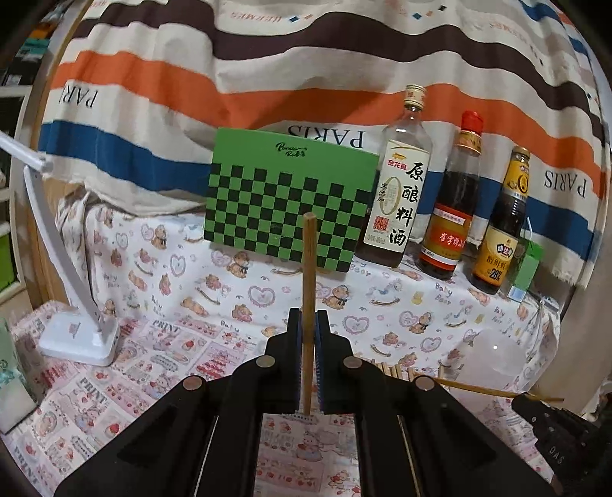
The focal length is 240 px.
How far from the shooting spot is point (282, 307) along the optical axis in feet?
1.005

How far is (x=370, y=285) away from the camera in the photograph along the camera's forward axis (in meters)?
0.285

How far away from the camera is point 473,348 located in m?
0.249

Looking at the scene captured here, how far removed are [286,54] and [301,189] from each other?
19.3 centimetres

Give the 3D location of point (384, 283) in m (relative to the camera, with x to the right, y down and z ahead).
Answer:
(0.101, 0.035, 0.283)

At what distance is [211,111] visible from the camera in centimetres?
26.6

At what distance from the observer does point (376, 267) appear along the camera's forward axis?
29.4cm

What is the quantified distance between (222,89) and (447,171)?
0.345 meters

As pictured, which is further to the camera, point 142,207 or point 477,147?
point 142,207

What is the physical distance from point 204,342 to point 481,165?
49.8cm

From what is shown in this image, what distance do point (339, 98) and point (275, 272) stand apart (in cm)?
26.8

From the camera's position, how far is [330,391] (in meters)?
0.069

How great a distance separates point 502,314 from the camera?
0.899ft

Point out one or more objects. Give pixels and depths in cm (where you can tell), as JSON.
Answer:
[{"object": "white desk lamp", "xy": [77, 337]}, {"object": "green checkered box", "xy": [287, 207], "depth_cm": 23.9}, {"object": "cup", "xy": [493, 356], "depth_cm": 20.6}, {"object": "wooden chopstick", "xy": [309, 268]}]

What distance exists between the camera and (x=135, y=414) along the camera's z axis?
0.151 meters

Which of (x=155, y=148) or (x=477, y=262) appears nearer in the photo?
(x=155, y=148)

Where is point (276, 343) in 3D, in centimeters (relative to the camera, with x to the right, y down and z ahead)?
(-1.2, 3.7, 9.4)
